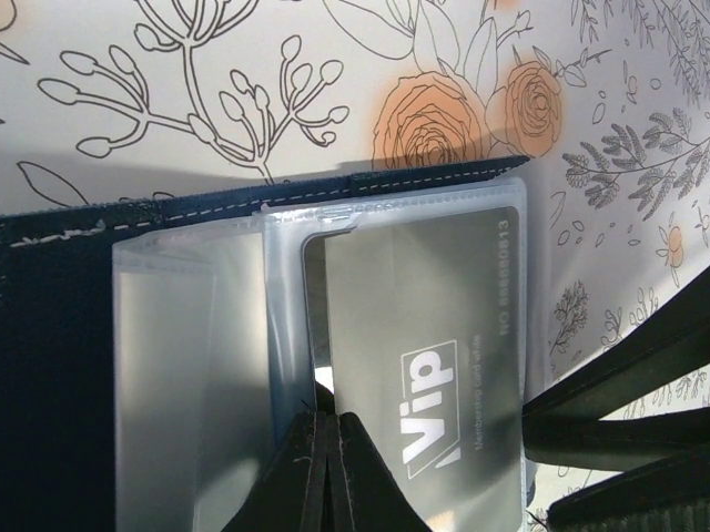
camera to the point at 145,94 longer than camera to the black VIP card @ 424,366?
No.
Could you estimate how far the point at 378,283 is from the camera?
9.6 cm.
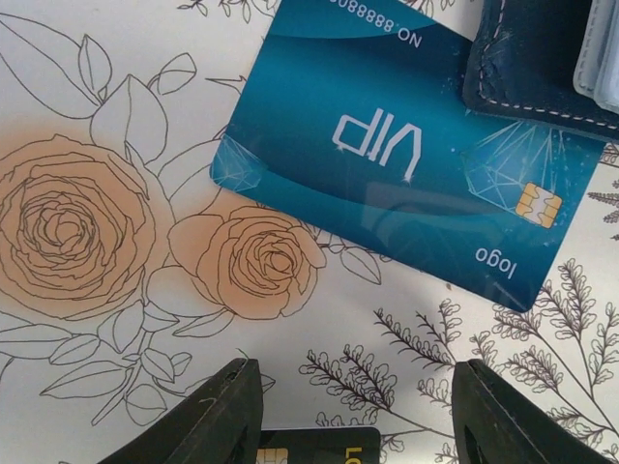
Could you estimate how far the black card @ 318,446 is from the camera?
10.3 cm.
